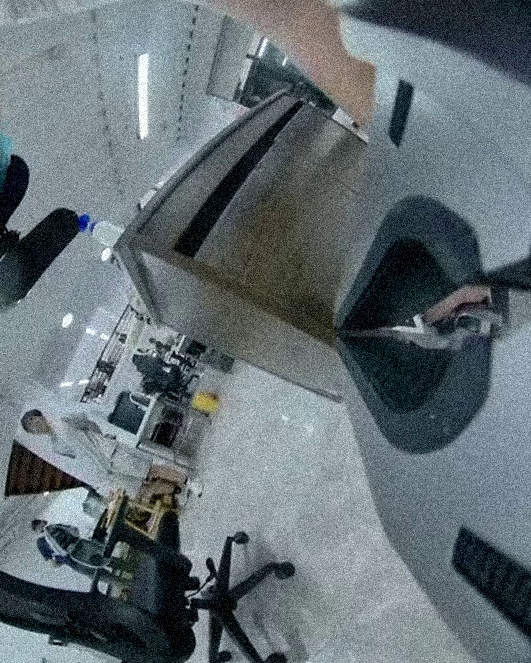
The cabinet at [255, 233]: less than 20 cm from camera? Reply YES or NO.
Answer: NO
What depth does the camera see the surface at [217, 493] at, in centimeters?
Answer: Around 125.3 cm
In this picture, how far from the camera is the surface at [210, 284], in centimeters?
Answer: Around 23.9 cm
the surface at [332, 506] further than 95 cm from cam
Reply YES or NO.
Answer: NO
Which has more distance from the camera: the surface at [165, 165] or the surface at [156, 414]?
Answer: The surface at [165, 165]
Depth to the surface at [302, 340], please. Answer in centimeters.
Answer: Around 30.4 cm
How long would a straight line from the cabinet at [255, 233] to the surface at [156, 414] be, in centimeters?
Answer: Around 267.5 cm
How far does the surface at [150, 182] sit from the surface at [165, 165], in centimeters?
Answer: Around 55.3 cm
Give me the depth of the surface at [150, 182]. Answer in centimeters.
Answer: Around 300.2 cm
